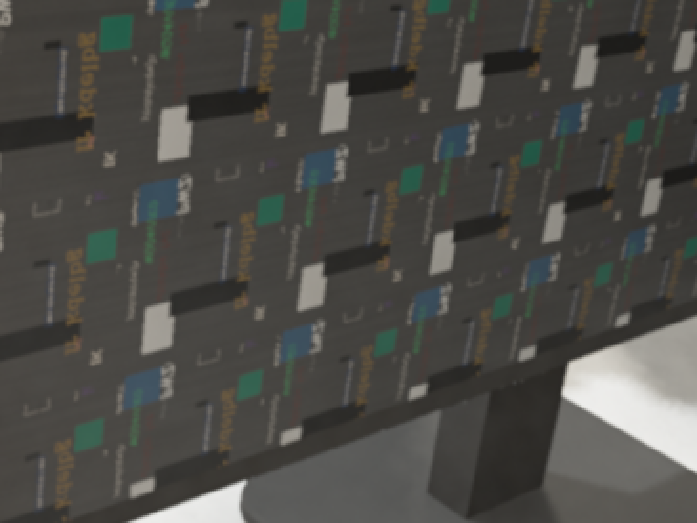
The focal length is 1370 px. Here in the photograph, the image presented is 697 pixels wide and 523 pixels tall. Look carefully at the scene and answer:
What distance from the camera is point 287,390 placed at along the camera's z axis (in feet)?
1.641

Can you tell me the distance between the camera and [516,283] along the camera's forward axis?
1.885ft

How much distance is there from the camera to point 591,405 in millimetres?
776

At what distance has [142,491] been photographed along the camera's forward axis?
46.8 centimetres

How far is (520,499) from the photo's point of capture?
0.661 metres
